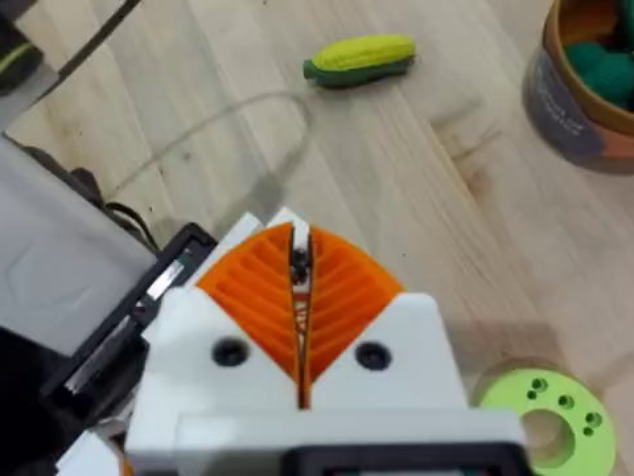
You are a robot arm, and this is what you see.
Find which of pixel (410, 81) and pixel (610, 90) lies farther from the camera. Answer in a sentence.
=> Pixel (410, 81) is more distant.
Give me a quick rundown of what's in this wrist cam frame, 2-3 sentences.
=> The camera looks down past a white gripper with ribbed orange fingers at a light wooden surface. A yellow and green toy corn cob lies near the top, with a pot holding something green at the upper right and a lime green ring-shaped part with holes at the lower right. Some grey and black equipment and cables sit along the left side.
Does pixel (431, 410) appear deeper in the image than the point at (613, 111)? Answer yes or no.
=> No
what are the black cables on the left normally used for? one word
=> Wiring
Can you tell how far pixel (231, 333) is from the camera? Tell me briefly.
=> Maybe 11.9 cm.
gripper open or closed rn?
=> The gripper is closed, or very nearly so.
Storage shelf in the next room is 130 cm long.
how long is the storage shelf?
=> 130 cm
